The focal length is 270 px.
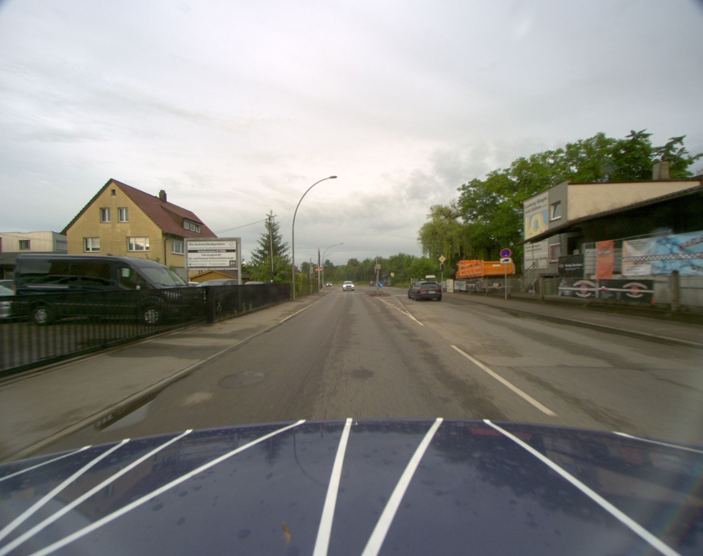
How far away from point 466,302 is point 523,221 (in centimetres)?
1729

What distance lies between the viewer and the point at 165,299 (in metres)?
7.57

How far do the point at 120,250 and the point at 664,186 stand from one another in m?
44.1

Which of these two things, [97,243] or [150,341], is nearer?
[150,341]

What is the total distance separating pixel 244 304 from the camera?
40.1 feet

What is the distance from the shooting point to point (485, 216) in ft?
130

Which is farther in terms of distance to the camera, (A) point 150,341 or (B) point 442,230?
(B) point 442,230

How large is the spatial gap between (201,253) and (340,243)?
37.7 metres

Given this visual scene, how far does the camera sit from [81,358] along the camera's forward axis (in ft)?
17.2

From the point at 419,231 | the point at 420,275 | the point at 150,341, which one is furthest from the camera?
the point at 420,275

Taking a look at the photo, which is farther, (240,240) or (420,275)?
(420,275)

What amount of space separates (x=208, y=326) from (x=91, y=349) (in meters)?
3.53

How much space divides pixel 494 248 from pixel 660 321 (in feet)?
112

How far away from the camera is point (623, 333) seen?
7715 millimetres

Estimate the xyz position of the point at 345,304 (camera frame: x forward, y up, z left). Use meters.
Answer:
(19.00, -1.90, 0.45)

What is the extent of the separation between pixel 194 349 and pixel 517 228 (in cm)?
3277

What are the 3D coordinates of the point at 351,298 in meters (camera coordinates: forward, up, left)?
(24.01, -1.91, 0.04)

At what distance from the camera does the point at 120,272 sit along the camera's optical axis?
8961 millimetres

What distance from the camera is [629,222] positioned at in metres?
14.8

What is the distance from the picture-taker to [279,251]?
1172 inches

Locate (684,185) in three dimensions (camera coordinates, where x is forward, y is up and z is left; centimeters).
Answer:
(1884, 636, -2313)

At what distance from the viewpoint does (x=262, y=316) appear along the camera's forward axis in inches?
492

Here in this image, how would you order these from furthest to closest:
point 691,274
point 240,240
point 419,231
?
point 419,231, point 240,240, point 691,274
